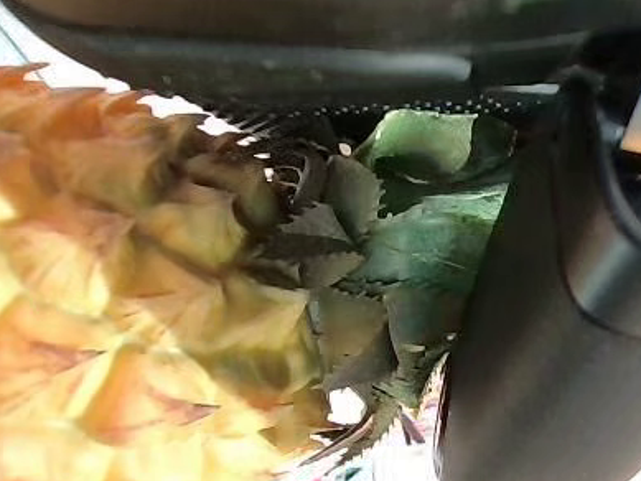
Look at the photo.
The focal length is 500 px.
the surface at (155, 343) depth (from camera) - 8 cm
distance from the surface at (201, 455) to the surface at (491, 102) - 7 cm
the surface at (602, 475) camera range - 7 cm
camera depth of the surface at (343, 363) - 8 cm
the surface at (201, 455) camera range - 8 cm
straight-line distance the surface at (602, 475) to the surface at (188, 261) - 7 cm
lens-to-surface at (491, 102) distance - 6 cm
